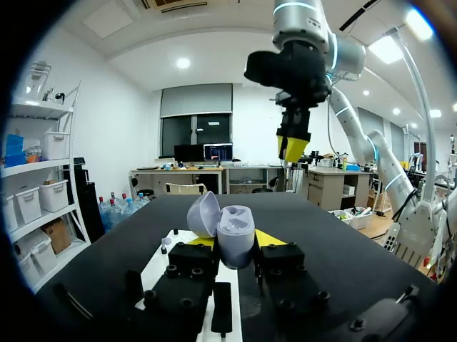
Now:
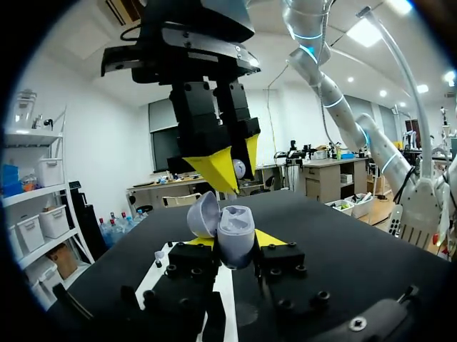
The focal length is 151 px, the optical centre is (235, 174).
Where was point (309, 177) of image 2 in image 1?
[312, 183]
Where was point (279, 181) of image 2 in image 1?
[282, 183]
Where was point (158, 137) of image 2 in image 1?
[168, 123]
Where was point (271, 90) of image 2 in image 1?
hidden
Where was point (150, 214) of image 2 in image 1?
[152, 200]
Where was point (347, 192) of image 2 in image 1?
[347, 204]
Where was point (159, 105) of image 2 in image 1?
[173, 92]
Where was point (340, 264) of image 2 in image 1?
[337, 268]
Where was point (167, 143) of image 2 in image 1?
[176, 130]
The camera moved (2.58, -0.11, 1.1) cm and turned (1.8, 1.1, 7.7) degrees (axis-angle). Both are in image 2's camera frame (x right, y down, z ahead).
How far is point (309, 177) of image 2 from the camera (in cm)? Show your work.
In image 1: (312, 183)
Lens distortion: too large to triangulate
Depth ~ 180.5 cm
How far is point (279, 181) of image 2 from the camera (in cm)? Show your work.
In image 1: (282, 183)
Lens distortion: small
With the camera's turn undone = (282, 183) rotated by (-1.8, -1.1, -7.7) degrees = (280, 182)
Shift in x = 280 - 279 = 1 px, too small to triangulate
Depth ~ 246.6 cm
